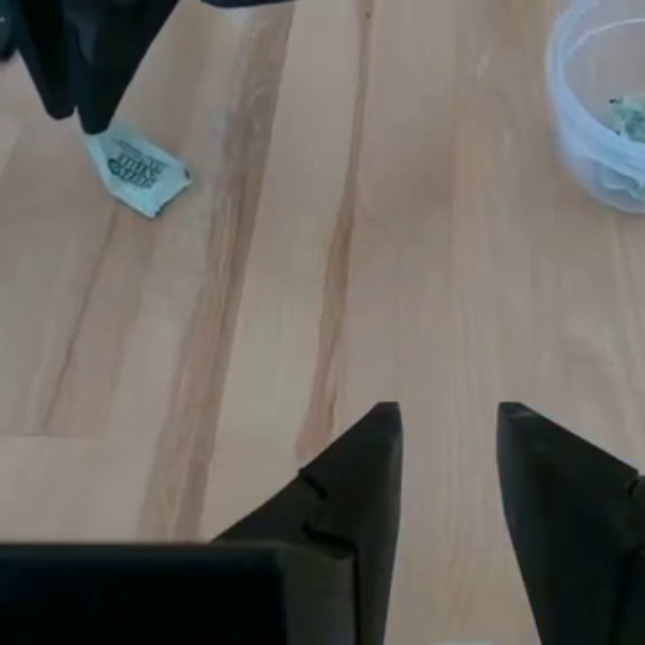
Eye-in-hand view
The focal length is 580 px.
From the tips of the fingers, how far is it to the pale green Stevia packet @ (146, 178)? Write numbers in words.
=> Two hundred thirty-eight millimetres
